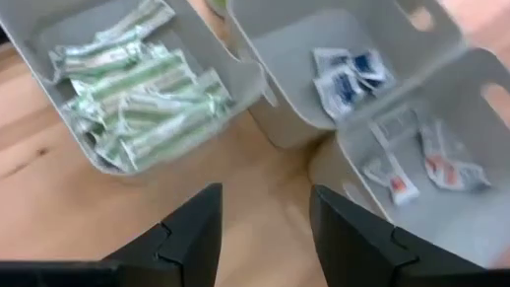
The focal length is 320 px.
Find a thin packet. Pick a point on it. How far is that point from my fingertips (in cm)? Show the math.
Where the fingertips would meet: pixel (268, 204), depth ≈ 11.0 cm
Thin packet: pixel (384, 172), depth ≈ 31.2 cm
Ahead = object depth - fingertip depth = 31.2 - 11.0 = 20.2 cm
Right of the fingertips ≈ 13.3 cm
Down from the fingertips ≈ 0.4 cm
Straight-line distance = √(ahead² + right² + down²) = √(20.2² + 13.3² + 0.4²) = 24.2 cm
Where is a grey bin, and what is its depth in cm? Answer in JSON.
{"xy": [53, 8], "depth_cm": 28.6}
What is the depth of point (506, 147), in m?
0.311
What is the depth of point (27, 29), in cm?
27.8
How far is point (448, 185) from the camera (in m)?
0.323
